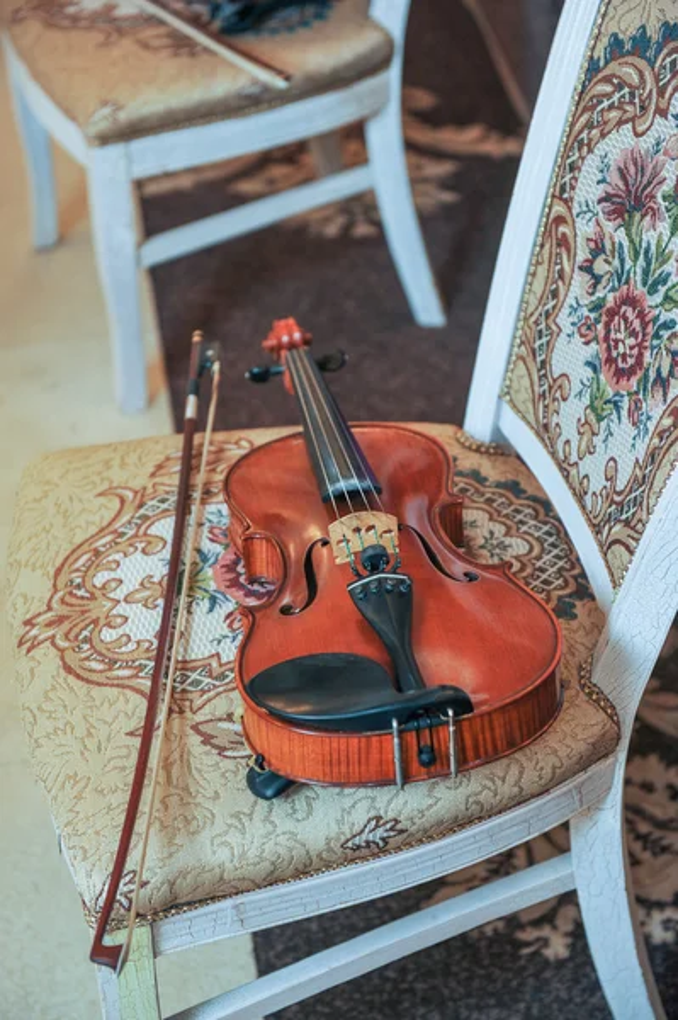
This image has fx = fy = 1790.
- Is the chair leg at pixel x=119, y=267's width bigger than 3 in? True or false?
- False
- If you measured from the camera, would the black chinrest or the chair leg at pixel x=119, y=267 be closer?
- The black chinrest
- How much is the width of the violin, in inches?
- Approximately 7.1 in
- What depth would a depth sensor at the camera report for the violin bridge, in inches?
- Approximately 46.3 in
